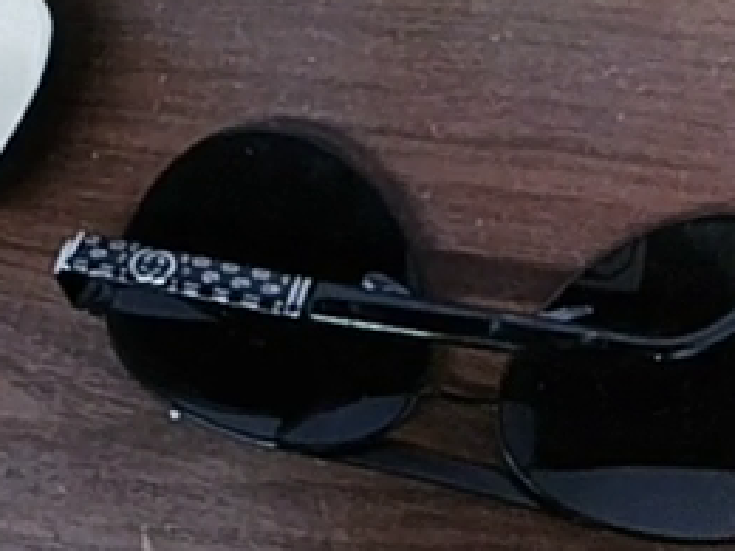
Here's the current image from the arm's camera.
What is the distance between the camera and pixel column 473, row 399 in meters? 0.158
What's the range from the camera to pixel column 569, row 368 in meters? 0.153
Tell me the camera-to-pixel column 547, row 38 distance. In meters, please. 0.177
